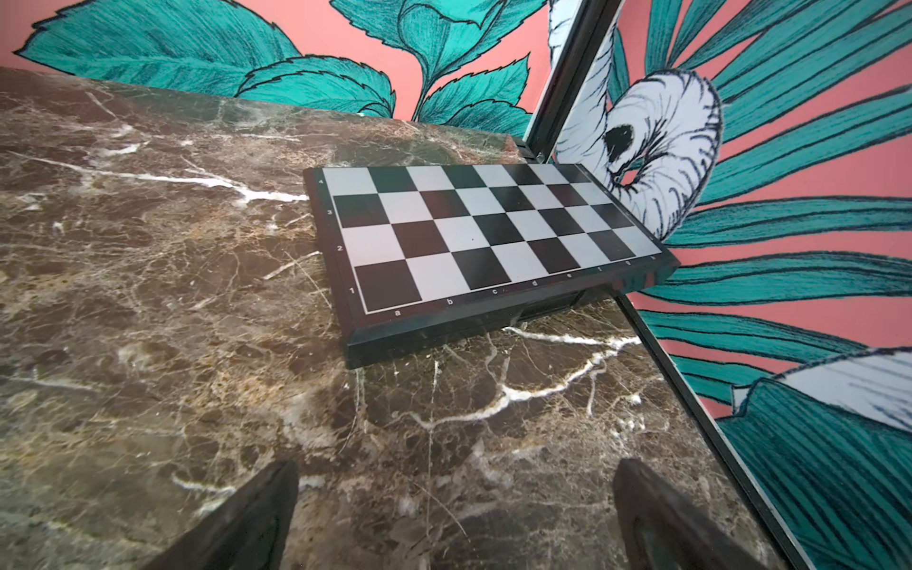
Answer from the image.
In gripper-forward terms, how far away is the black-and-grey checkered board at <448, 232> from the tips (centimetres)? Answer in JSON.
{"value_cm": 16.0}
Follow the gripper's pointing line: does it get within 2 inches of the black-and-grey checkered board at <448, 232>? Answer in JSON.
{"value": true}
